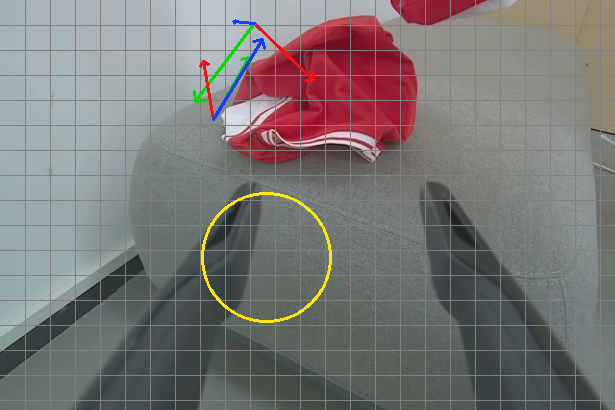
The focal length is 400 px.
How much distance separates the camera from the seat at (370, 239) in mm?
383
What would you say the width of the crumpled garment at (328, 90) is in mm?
127
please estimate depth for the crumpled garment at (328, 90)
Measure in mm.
419
